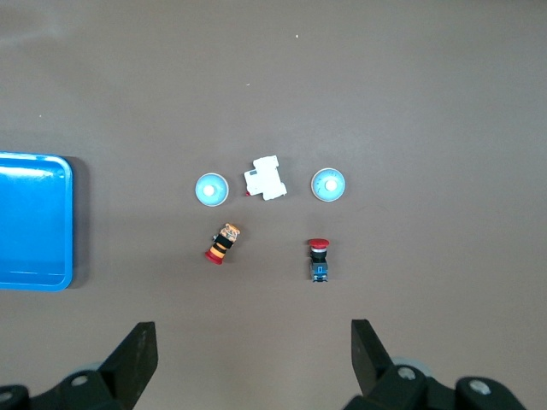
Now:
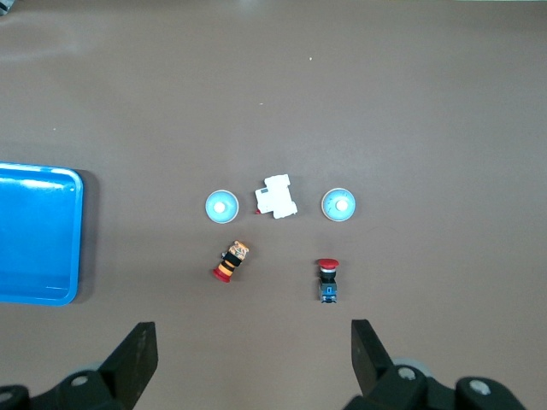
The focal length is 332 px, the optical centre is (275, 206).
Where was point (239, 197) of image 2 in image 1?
[229, 180]
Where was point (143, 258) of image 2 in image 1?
[135, 243]
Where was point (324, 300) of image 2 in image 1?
[315, 279]
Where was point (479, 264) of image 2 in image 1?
[469, 240]
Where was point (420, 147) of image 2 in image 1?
[409, 124]
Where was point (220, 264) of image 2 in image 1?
[211, 246]
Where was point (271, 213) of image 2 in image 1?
[260, 194]
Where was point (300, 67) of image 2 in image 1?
[286, 46]
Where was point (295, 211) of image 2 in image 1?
[284, 192]
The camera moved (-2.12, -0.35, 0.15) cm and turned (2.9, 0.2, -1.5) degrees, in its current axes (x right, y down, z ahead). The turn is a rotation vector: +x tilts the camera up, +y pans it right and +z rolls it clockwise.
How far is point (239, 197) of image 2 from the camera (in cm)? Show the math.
Same point in image 1: (229, 180)
Lens distortion: small
Corrected for the turn = (229, 180) rotated by (-2.9, -0.2, 1.5) degrees = (228, 196)
Shift in x = 228 - 239 = -11 px
Pixels from centre = 228 - 275 = -47 px
Depth = (focal length * move right - pixels from centre * move ahead) / shift = (332 * (-2.12) - (-47) * 0.15) / (-11) = (-703.84 - (-7.05)) / (-11) = -696.79 / (-11) = 63.3 cm
